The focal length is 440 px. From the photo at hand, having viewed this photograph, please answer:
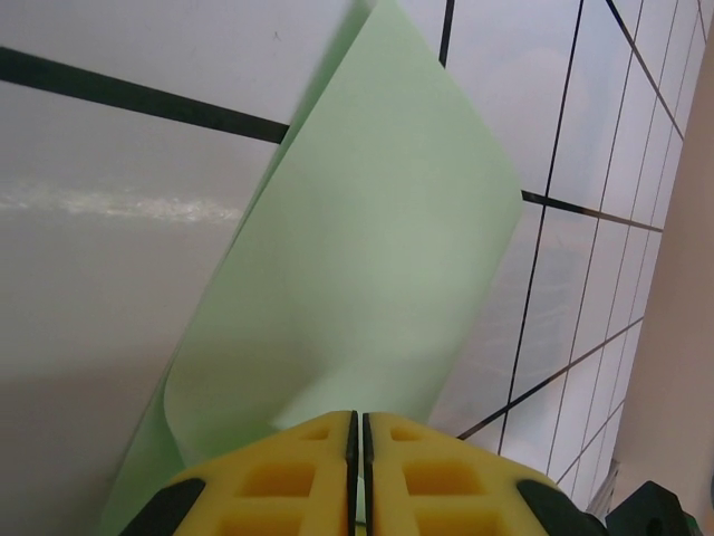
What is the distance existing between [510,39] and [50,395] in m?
0.159

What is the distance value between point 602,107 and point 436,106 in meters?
0.166

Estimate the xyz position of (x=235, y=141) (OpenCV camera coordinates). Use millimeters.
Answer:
(-21, -23, 79)

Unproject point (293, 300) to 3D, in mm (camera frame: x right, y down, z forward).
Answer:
(-13, 7, 97)

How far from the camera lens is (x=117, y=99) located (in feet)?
0.209

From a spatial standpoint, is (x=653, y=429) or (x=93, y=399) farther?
(x=653, y=429)

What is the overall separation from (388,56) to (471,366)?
0.390ft

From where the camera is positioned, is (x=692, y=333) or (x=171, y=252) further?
(x=692, y=333)

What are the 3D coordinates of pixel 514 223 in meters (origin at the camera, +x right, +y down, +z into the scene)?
(0.065, -0.019, 0.178)

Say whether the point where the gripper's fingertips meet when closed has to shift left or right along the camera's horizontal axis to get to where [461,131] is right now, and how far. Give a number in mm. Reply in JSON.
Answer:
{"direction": "right", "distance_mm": 31}

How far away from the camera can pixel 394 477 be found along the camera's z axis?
0.212 ft

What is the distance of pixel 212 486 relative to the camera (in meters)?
0.062

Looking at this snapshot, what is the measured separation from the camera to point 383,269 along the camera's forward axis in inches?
4.67

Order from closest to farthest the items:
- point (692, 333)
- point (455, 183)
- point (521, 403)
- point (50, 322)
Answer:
point (50, 322) → point (455, 183) → point (521, 403) → point (692, 333)

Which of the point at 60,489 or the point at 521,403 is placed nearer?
the point at 60,489

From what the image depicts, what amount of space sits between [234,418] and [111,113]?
0.199ft

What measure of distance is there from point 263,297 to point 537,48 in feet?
0.472

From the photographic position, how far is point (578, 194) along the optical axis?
0.767 feet

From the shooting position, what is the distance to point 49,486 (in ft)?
0.219

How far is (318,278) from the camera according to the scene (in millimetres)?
101

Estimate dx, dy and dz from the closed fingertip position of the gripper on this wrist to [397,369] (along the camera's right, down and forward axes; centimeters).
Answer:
(1.2, -0.4, 4.0)

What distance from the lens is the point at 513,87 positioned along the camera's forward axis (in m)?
0.155

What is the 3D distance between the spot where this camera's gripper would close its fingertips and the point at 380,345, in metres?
0.034

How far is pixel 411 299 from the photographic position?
0.132 m

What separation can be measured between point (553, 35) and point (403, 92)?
10.2 centimetres

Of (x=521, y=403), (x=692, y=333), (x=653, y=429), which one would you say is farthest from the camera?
(x=653, y=429)

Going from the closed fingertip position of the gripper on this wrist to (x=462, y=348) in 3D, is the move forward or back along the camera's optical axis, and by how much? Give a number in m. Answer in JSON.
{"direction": "forward", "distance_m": 0.071}
